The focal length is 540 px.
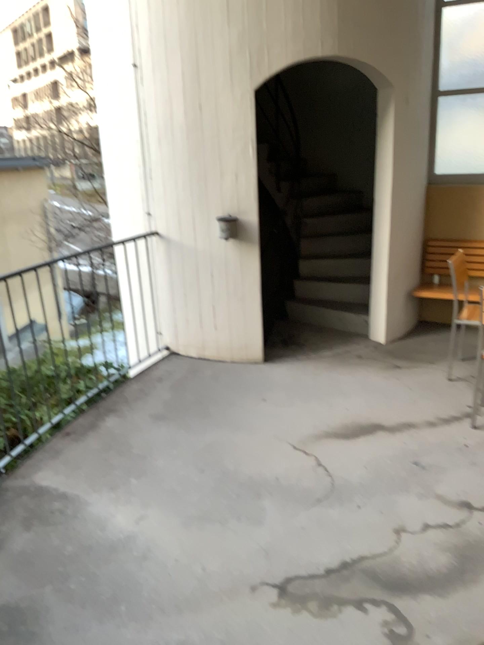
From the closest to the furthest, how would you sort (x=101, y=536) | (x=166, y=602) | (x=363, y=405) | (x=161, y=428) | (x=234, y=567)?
(x=166, y=602), (x=234, y=567), (x=101, y=536), (x=161, y=428), (x=363, y=405)

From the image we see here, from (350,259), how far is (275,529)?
2.85 m

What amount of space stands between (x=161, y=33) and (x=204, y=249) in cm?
152

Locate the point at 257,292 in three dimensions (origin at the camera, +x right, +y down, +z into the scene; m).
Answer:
(0.12, -0.18, 4.09)

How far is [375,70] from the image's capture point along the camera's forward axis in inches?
153

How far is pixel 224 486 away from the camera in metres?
2.67

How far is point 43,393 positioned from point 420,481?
7.27 feet

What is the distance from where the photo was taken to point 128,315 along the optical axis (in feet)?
14.2

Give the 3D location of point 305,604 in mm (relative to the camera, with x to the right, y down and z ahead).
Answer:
(233, 1051, 1961)

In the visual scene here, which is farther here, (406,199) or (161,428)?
(406,199)

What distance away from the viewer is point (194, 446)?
3.05m

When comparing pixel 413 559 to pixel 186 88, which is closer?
pixel 413 559

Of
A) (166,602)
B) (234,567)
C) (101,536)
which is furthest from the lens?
(101,536)

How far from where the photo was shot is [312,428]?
3207 mm

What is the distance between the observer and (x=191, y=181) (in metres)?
3.97

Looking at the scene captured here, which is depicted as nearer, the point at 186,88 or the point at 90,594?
the point at 90,594

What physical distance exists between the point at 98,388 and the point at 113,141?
2.01 meters

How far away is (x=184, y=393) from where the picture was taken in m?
3.74

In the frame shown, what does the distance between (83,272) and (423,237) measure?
297 centimetres

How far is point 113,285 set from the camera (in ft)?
12.6

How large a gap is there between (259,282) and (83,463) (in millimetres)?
1889

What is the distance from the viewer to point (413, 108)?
14.3 feet

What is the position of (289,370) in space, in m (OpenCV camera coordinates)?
(0.37, 0.42, 4.09)
